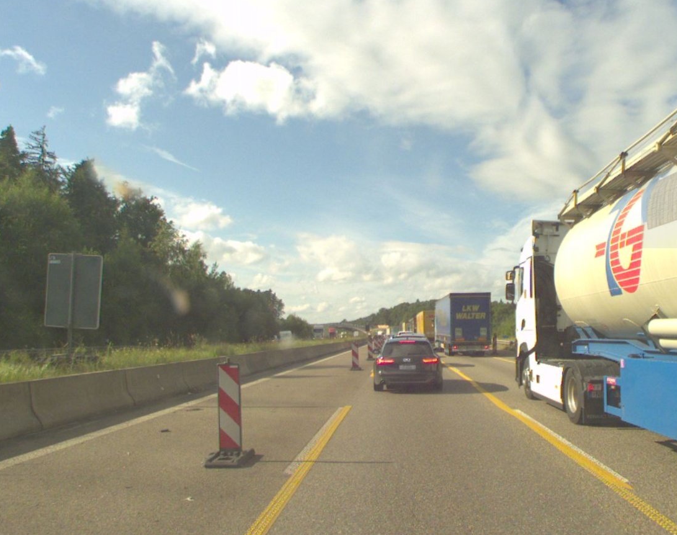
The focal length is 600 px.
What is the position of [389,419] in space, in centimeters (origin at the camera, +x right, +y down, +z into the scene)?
(96, 269, 1046)

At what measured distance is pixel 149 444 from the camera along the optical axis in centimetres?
869

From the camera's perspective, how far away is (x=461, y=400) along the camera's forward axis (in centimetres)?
1322

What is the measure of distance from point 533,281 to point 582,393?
3721 mm

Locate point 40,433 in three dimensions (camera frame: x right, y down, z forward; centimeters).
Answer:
(-477, 270, 999)

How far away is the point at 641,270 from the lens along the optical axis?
6801 millimetres

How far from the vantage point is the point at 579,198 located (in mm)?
9542

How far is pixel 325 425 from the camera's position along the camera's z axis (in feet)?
32.7

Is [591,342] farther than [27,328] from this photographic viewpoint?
No

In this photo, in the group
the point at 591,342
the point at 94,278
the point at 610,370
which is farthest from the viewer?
the point at 94,278

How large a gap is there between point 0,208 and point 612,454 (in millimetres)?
49072

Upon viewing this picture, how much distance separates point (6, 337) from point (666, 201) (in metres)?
47.6

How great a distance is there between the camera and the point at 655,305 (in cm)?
692

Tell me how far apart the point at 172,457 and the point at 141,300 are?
6120 centimetres

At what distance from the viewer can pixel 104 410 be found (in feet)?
40.8

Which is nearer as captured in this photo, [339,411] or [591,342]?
[591,342]

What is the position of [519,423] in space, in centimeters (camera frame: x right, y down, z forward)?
(304, 256, 954)

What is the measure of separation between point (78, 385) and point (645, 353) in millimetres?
10023

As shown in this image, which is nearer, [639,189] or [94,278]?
[639,189]

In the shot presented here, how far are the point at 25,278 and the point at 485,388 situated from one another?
39.2 meters

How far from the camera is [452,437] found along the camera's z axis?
842 cm

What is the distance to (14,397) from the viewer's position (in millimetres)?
10018

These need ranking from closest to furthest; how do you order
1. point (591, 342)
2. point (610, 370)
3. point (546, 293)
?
point (610, 370)
point (591, 342)
point (546, 293)
